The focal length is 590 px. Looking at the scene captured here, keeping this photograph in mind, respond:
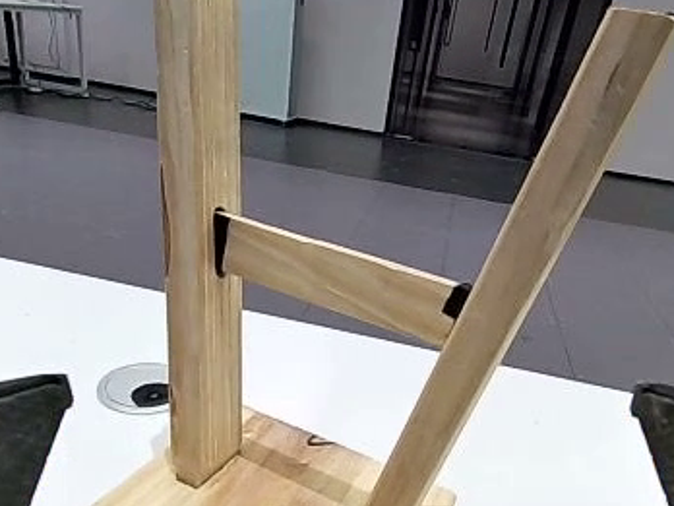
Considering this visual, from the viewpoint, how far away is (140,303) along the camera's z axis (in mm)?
432

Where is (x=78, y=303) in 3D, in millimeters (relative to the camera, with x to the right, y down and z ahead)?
(-182, 37, 420)

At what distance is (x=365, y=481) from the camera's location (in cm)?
25.5

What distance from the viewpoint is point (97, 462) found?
0.28 meters

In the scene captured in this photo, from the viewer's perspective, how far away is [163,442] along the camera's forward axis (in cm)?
29.5

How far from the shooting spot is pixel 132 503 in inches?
8.95

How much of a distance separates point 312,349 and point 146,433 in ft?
0.44

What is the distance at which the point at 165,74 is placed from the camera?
9.06 inches

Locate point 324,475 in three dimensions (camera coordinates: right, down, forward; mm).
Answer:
(-6, 101, 255)

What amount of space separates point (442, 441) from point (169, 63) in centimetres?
16.9

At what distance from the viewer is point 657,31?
0.517 feet

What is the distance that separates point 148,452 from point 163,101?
167 mm

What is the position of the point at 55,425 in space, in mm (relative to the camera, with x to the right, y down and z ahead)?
(-44, 27, 91)

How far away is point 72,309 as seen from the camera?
413 mm

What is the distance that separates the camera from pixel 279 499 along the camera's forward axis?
23.9 cm
